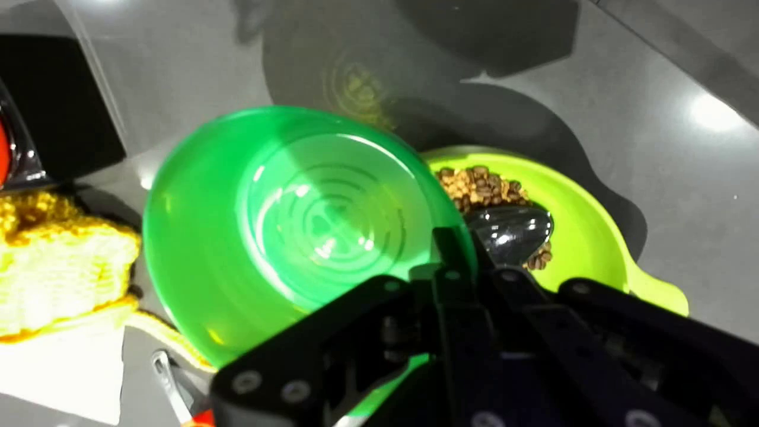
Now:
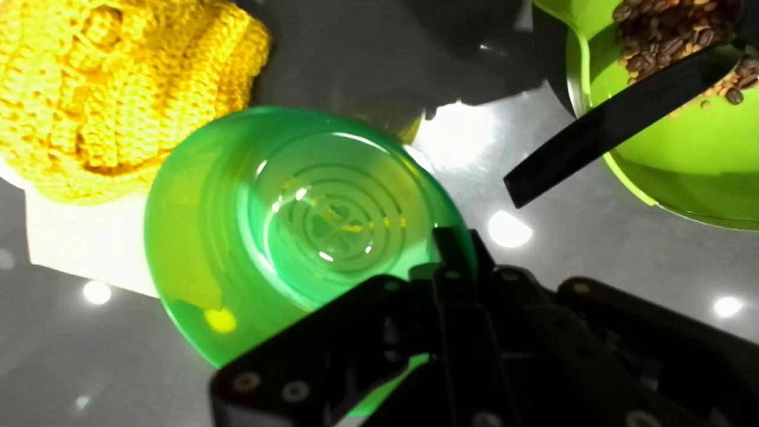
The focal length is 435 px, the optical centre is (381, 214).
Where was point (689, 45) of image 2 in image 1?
hidden
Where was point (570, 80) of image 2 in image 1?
hidden
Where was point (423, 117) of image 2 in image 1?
hidden
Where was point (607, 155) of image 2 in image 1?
hidden
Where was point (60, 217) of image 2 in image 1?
out of view
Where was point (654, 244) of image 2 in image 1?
hidden
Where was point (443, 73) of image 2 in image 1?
hidden
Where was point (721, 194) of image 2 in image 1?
hidden
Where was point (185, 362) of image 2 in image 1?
out of view
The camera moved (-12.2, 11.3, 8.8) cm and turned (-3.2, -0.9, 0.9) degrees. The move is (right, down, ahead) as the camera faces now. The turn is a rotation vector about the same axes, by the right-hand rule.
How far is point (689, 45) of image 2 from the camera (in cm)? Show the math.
Match in image 1: hidden, so can't triangulate
Depth by eye ≈ 24.9 cm
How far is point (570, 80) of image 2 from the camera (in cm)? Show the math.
Match in image 1: hidden, so can't triangulate
Depth by eye ≈ 22.0 cm
